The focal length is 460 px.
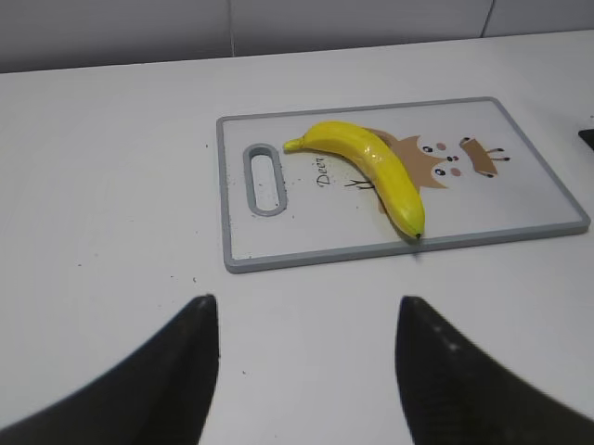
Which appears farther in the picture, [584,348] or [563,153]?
[563,153]

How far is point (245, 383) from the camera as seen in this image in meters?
0.339

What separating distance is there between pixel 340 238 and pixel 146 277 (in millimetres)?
176

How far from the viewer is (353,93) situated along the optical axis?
59.5 centimetres

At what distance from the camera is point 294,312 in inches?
14.91

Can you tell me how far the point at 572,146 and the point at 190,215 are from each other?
43.7 centimetres

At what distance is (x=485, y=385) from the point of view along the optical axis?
0.256ft

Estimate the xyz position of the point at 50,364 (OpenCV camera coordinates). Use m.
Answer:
(-0.185, 0.119, 0.345)

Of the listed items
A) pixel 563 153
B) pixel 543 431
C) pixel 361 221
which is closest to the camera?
pixel 543 431

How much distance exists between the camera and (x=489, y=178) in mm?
486

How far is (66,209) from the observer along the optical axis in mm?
448

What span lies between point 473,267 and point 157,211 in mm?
303

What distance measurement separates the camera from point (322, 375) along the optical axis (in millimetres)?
345

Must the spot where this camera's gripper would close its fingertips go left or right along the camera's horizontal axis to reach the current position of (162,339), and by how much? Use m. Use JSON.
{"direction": "left", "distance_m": 0.029}

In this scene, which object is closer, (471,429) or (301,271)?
(471,429)

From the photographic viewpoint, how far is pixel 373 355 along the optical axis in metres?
0.356

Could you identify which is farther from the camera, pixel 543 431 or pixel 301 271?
pixel 301 271

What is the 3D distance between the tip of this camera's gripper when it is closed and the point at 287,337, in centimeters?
25.4

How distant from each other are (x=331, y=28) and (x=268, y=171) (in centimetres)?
30.7

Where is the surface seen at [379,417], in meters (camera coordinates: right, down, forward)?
(0.058, 0.150, 0.325)

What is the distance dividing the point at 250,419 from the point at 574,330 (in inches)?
10.57

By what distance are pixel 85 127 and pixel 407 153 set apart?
371 millimetres

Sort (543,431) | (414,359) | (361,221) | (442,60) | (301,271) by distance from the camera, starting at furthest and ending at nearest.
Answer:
(442,60), (361,221), (301,271), (414,359), (543,431)

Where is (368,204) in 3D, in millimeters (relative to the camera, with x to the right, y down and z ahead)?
(71, -2, 456)

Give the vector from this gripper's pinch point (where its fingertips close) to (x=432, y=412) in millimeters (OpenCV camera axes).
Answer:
(25, 10, -28)

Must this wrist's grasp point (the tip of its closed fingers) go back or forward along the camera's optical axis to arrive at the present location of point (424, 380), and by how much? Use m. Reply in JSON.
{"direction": "back", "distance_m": 0.023}

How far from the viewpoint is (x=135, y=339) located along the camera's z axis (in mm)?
360
